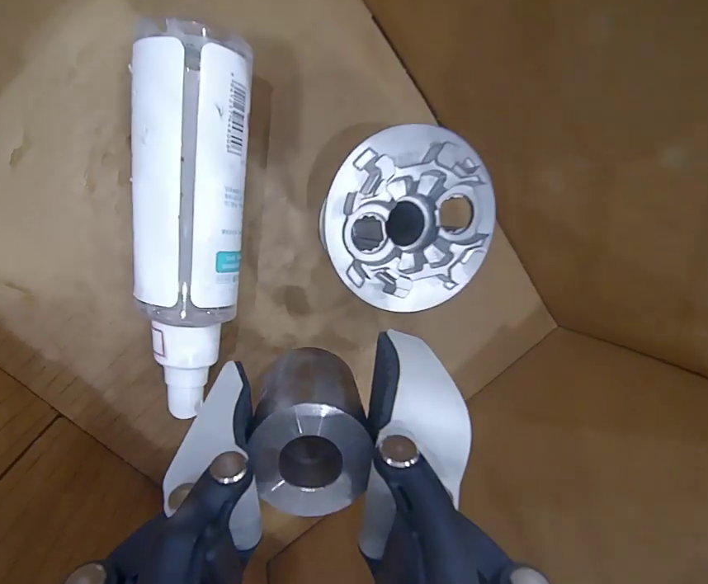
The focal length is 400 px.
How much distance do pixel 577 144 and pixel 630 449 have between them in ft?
0.39

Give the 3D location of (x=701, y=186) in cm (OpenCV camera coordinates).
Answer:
(8.4, -2.5, 10.1)

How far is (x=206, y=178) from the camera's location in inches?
5.28

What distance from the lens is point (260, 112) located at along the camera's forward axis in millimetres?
176

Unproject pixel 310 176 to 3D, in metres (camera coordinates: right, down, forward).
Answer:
(-0.021, -0.050, 0.185)

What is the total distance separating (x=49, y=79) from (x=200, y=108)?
82mm

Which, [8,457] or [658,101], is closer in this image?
[658,101]

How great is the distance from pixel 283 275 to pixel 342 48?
10.1 centimetres

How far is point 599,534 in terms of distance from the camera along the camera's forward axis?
0.14 metres

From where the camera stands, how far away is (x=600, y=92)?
0.11 metres

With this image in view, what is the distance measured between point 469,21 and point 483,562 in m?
0.14

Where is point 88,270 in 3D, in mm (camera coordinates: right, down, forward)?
(-118, -9, 169)

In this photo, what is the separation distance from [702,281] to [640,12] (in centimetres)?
7.6

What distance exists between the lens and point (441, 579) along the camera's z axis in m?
0.06

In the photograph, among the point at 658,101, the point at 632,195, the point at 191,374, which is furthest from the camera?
the point at 191,374

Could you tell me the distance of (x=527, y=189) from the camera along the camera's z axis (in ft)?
0.53

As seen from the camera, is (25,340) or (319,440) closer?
(319,440)

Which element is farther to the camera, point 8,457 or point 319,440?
point 8,457

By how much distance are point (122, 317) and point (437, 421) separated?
15.3cm

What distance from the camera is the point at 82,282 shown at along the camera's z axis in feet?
0.56

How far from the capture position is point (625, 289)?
0.15 metres

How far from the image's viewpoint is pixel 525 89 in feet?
0.42

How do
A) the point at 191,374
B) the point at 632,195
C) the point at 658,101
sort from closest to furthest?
the point at 658,101 < the point at 632,195 < the point at 191,374
